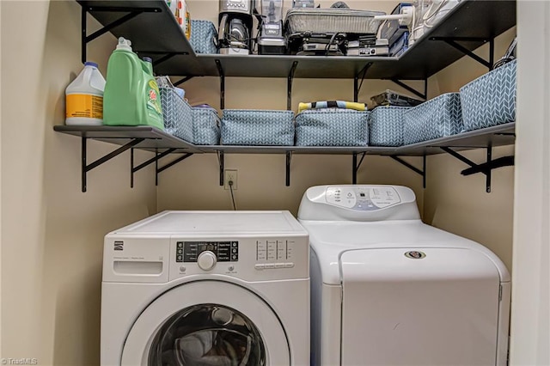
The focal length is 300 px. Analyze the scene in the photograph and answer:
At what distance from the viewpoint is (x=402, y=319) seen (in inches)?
39.6

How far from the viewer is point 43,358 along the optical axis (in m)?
0.94

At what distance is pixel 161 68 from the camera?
1.74m

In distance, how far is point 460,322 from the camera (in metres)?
1.02

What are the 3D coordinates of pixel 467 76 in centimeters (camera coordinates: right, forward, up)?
(102, 156, 56)

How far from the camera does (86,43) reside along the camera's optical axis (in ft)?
3.76

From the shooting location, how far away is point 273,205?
1.95 metres

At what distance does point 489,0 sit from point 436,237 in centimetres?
92

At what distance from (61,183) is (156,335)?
2.05ft

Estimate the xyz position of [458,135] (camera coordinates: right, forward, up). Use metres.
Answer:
(0.68, 1.10, 0.18)

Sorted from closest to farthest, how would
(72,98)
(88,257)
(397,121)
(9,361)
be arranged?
(9,361)
(72,98)
(88,257)
(397,121)

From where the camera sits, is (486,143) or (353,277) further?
(486,143)

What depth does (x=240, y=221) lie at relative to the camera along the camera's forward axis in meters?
1.33

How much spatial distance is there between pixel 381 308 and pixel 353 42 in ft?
4.59

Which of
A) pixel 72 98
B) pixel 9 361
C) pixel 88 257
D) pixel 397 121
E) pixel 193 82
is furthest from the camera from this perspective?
pixel 193 82

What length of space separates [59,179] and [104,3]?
0.66 metres

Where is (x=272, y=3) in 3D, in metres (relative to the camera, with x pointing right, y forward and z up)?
(-0.01, 1.69, 1.03)

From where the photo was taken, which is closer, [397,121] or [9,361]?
[9,361]

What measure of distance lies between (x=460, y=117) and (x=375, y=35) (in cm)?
73

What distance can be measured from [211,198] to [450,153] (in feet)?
4.51

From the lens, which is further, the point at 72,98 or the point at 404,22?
the point at 404,22

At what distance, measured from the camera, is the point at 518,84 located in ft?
1.51

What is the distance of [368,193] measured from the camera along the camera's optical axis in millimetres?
1630
